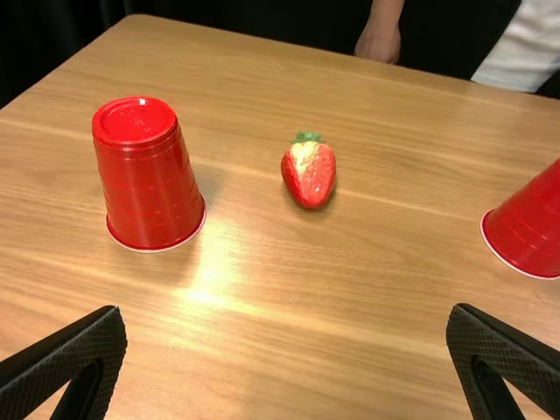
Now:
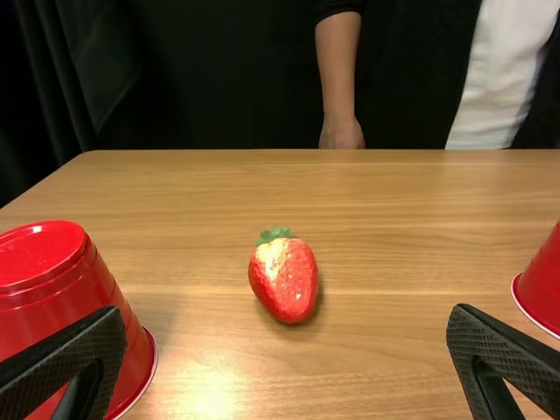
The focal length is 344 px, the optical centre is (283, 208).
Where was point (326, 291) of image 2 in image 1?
[338, 190]
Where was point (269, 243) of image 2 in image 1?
[302, 143]
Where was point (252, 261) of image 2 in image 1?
[286, 155]
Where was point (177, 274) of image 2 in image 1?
[220, 153]
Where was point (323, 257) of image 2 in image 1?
[341, 163]
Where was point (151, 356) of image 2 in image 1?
[202, 211]
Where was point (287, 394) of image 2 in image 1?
[296, 253]
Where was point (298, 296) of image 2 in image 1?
[317, 189]
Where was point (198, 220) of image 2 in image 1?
[239, 109]
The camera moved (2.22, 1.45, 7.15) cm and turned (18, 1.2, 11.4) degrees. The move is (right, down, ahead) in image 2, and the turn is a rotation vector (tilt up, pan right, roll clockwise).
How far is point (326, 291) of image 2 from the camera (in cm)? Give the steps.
Same point in image 1: (338, 190)
Lens distortion: small
Without the rotation = (338, 190) rotated by (-18, -1.2, -11.4) degrees = (338, 289)
Disparity in x = 338 - 326 = 12 px
Pixels from centre = 338 - 283 = 55 px
Depth = (focal length * move right - pixels from centre * move ahead) / disparity = (344 * 2.22 - 55 * 7.15) / 12 = (763.68 - 393.25) / 12 = 370.43 / 12 = 30.9 cm
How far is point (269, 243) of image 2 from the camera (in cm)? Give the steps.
Same point in image 1: (302, 143)
Lens distortion: small
Without the rotation = (302, 143) rotated by (-18, -1.2, -11.4) degrees = (292, 250)
Disparity in x = 292 - 269 = 23 px
Pixels from centre = 292 - 283 = 9 px
Depth = (focal length * move right - pixels from centre * move ahead) / disparity = (344 * 2.22 - 9 * 7.15) / 23 = (763.68 - 64.35) / 23 = 699.33 / 23 = 30.4 cm
